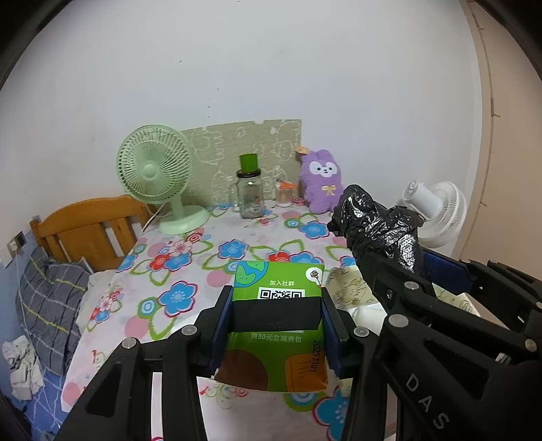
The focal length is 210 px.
What's the distance from my viewpoint to the flower-printed tablecloth near 189,257 in m?
0.471 metres or so.
Judging from the image, how far is the green cap near 248,163 from the green desk fan near 159,175 in m?
I'd say 0.241 metres.
What depth does the camera see the green desk fan near 159,175 at in m?
That's 0.437 metres.
What is the depth value of the purple plush rabbit near 321,180 in m?
Its depth is about 0.606 metres.
